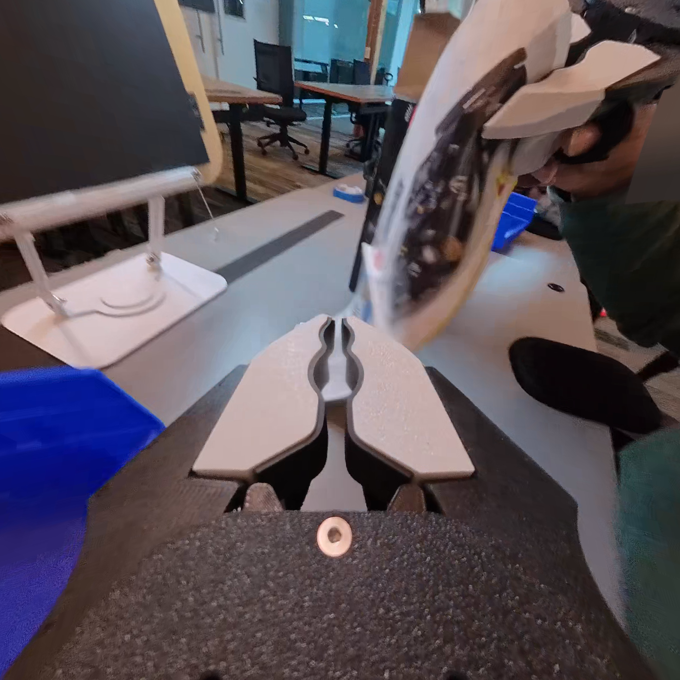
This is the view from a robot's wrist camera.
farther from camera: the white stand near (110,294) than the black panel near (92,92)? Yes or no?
Yes

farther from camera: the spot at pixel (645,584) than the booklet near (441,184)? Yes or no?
Yes

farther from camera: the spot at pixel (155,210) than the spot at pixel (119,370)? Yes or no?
Yes

